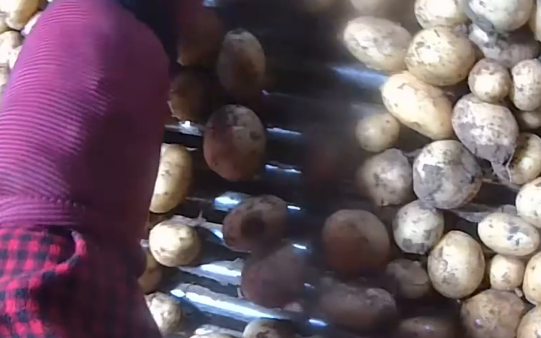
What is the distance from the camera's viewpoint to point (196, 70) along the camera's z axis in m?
0.354

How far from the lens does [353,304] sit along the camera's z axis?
0.289m

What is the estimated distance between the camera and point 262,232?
31.2 centimetres

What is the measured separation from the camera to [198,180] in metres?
0.374

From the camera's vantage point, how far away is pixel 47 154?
16.6cm
